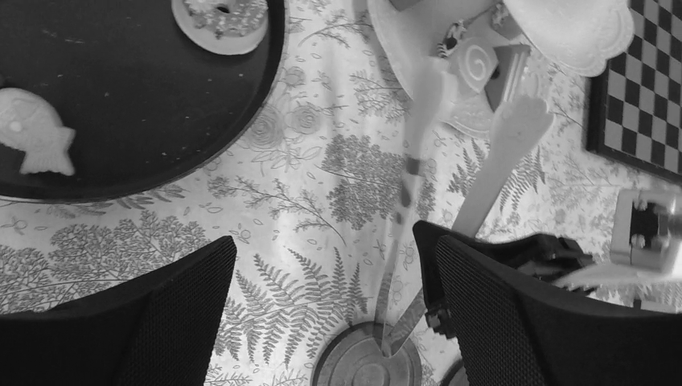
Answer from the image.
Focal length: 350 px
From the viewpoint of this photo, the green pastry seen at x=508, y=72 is 14.4 inches away.
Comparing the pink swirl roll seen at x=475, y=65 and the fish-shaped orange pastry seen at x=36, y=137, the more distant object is the pink swirl roll.
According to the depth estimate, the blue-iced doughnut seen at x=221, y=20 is 10.0 inches from the camera.
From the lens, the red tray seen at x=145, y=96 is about 10.3 inches away.
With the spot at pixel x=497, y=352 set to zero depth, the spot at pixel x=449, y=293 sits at 1.6 inches.
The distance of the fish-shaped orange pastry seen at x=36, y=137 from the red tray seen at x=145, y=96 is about 2.9 inches.
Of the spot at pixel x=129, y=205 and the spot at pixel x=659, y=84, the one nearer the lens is the spot at pixel x=129, y=205.
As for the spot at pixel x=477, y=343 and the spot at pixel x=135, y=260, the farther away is the spot at pixel x=135, y=260.
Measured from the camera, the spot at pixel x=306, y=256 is 12.1 inches away.
